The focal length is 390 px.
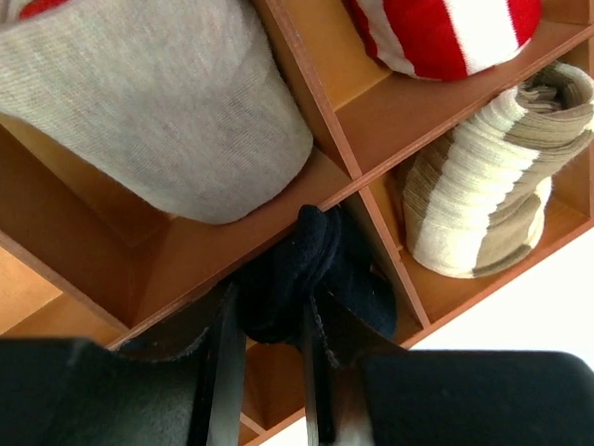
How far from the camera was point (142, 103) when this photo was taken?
7.7cm

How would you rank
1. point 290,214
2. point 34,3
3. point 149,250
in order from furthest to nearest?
point 149,250
point 290,214
point 34,3

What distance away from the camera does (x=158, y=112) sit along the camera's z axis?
0.08 metres

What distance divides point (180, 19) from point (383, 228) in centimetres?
8.0

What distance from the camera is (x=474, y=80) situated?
0.12 metres

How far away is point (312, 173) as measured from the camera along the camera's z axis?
0.12 metres

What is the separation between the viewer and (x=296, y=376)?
16.6cm

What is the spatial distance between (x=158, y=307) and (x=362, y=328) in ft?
0.20

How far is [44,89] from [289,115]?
6.1 cm

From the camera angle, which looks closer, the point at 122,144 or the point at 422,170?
the point at 122,144

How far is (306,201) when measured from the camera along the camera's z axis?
0.371 ft

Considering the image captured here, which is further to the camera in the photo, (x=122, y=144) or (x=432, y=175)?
(x=432, y=175)

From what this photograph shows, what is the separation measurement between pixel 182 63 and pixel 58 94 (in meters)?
0.02

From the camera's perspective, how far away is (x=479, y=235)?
140mm

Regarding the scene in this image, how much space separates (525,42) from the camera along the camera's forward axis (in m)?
0.11

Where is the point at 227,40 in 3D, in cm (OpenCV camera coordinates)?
(-1.5, -3.8, 8.2)

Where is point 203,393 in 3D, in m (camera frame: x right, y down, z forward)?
(-0.018, 0.033, 0.074)

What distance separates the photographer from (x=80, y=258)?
0.11 metres

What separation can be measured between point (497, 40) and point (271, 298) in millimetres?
98

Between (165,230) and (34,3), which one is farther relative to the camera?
(165,230)

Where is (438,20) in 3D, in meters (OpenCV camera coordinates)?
(0.038, -0.054, 0.104)

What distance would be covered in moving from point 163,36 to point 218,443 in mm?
86

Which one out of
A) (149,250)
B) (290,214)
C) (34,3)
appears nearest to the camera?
(34,3)
